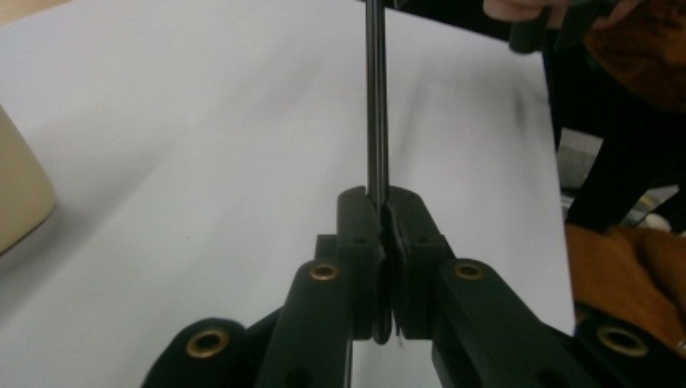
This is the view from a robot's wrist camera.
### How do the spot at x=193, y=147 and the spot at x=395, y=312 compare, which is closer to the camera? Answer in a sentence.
The spot at x=395, y=312 is the nearer one.

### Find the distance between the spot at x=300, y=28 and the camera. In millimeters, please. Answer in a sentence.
The depth is 399 millimetres.

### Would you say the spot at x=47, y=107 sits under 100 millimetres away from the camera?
no

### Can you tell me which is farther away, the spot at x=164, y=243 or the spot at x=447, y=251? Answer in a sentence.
The spot at x=164, y=243 is deeper.

